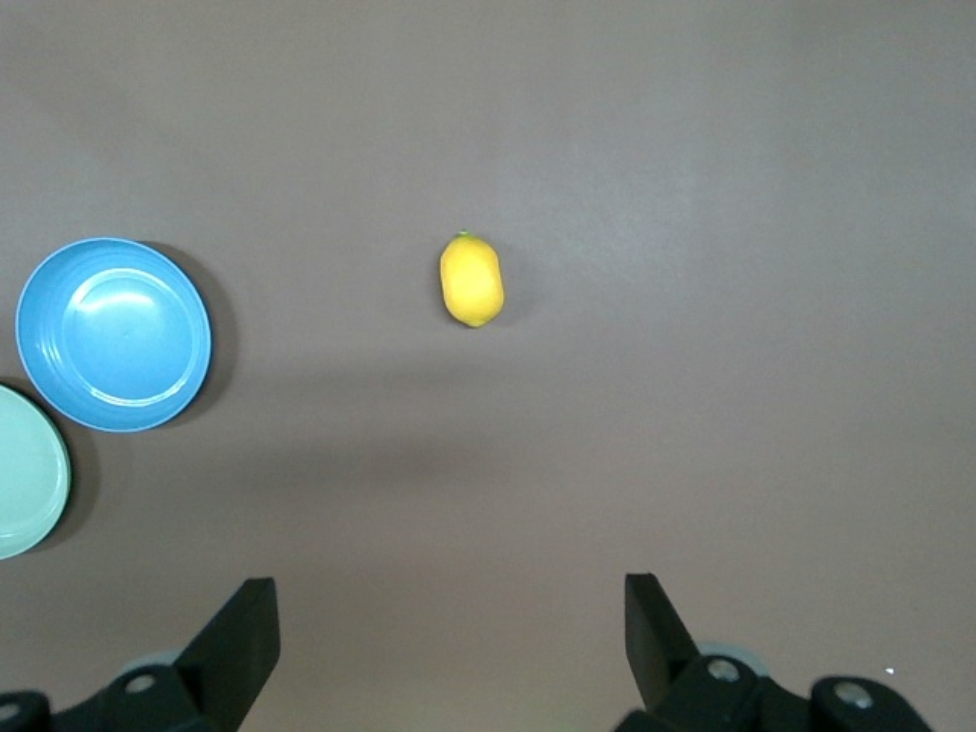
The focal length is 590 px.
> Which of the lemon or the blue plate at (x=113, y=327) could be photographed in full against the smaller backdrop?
the lemon
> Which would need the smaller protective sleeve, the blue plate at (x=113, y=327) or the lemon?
the lemon
